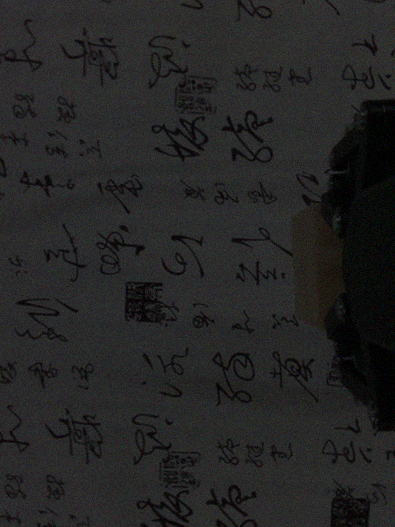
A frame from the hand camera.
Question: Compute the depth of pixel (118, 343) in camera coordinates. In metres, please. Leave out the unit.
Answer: 0.381

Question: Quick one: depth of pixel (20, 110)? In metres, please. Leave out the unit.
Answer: 0.378

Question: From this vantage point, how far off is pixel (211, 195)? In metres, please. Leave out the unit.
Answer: 0.375

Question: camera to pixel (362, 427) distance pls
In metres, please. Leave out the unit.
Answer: 0.378

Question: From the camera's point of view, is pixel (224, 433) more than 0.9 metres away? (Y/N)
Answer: N

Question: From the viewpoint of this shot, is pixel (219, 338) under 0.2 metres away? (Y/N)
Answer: N

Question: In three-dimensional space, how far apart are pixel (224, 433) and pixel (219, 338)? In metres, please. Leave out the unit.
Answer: 0.073

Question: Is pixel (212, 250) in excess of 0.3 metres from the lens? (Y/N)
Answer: Y

